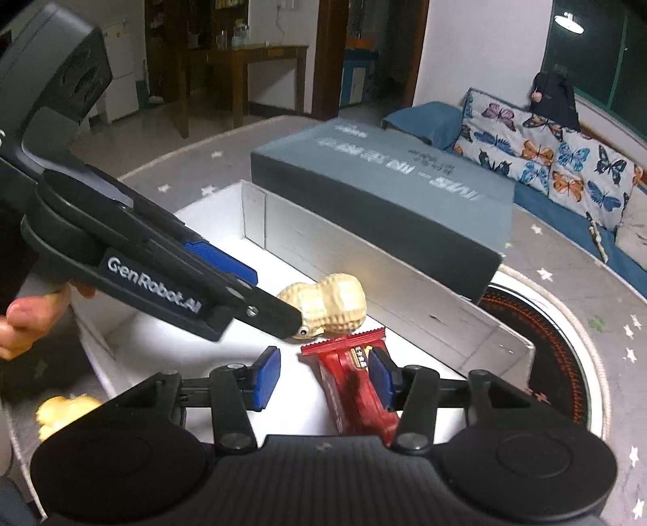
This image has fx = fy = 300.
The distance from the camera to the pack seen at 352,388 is 172 mm.
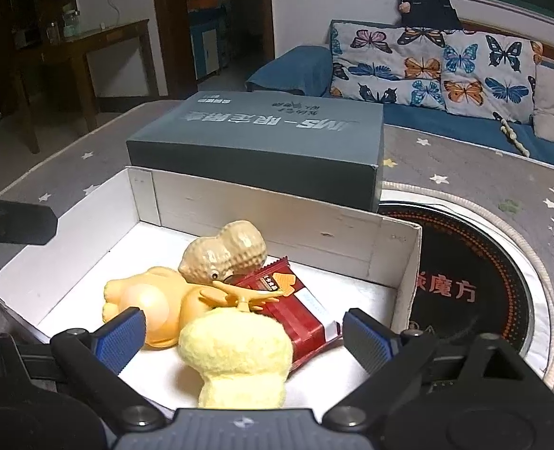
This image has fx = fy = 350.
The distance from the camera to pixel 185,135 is 364 mm.
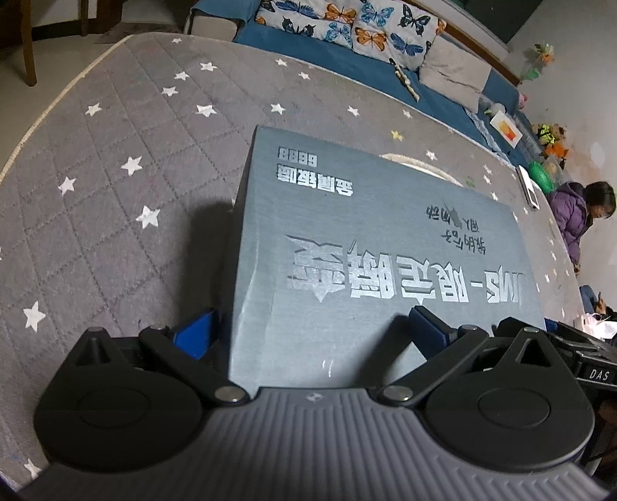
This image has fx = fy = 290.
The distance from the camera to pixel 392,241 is 169 mm.
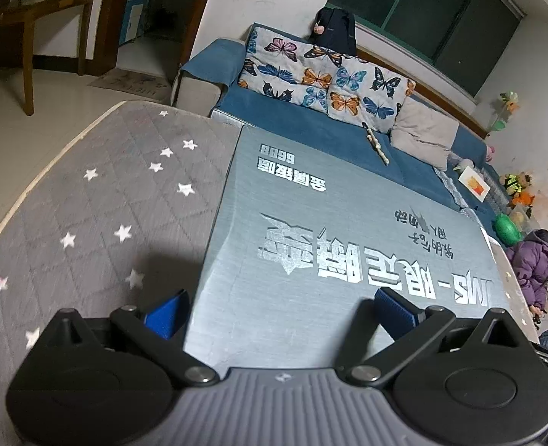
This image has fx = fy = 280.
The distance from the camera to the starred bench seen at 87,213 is 317 mm.
